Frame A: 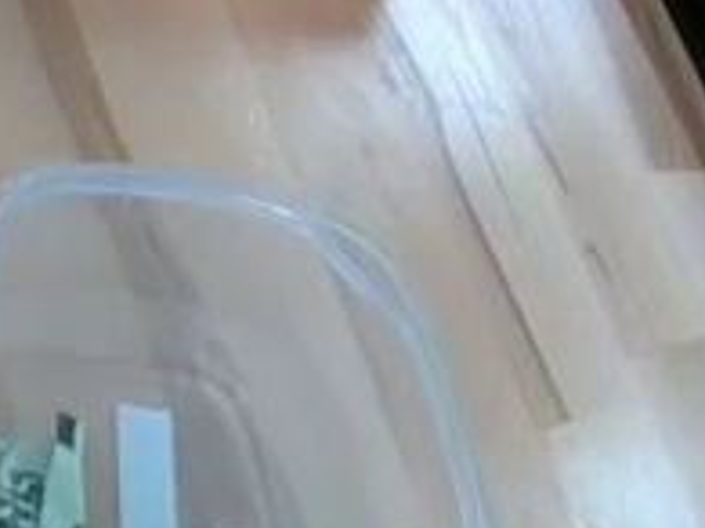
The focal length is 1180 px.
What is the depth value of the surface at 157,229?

26.0 cm.

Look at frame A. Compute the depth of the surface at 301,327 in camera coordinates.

27.0 cm.

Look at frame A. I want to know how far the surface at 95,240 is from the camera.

25.0 cm.

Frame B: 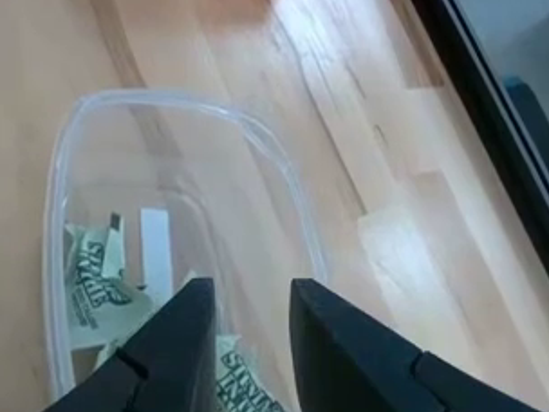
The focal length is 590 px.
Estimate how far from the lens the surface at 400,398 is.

6.8 cm.

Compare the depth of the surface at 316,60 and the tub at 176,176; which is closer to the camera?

The tub at 176,176.

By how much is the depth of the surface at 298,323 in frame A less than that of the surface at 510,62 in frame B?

202.5 cm.

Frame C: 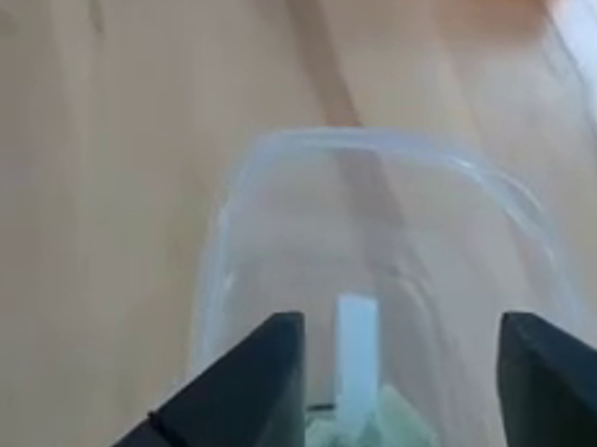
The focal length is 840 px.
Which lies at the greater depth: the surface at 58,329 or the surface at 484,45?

The surface at 484,45.

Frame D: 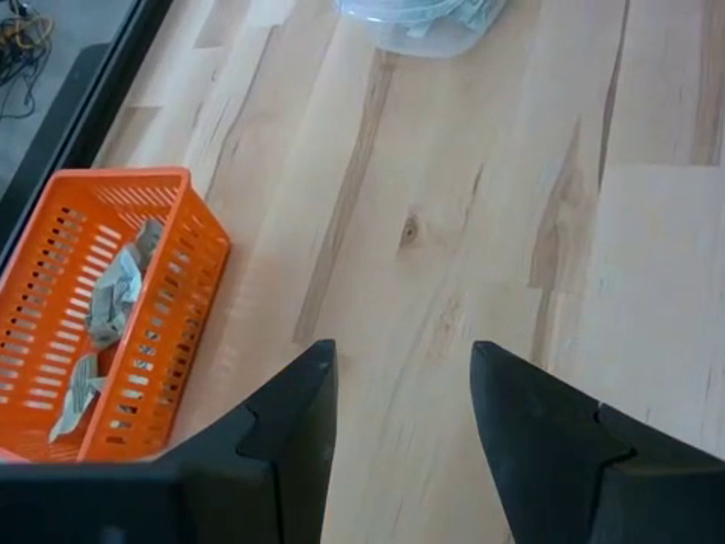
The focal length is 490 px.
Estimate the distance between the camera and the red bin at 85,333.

30.0 cm.

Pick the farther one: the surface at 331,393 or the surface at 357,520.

The surface at 357,520.

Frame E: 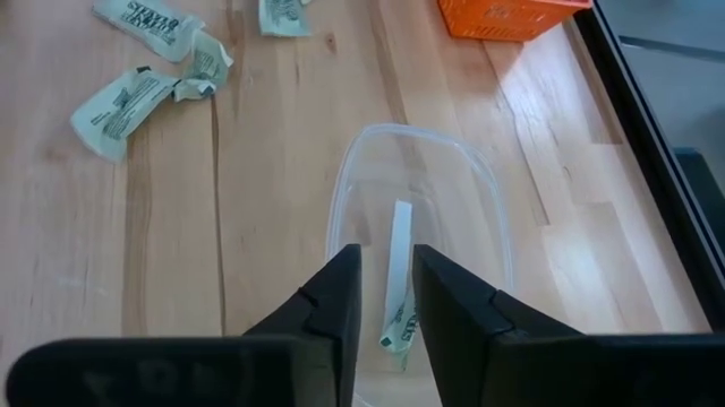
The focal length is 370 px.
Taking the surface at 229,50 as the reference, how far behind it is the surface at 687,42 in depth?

198.4 cm.

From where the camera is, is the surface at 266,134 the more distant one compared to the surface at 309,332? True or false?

True.

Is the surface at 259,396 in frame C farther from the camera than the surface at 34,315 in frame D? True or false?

False.

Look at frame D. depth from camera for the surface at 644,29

23.8 cm.

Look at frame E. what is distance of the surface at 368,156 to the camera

24.6 cm.

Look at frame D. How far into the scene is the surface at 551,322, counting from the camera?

20.4 cm.

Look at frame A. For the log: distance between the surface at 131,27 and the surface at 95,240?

6.2 cm.

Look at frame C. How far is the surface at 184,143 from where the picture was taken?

24.3 cm.

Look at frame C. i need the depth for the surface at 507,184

27.7 cm.

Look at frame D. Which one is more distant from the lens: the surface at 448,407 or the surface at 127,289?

The surface at 127,289.

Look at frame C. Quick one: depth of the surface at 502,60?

30.1 cm.

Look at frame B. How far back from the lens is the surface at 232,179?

26.7 cm.

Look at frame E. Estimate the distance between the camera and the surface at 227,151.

21.6 cm.

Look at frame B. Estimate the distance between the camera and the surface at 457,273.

32.9 cm.

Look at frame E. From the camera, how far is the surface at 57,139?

19.0 cm.

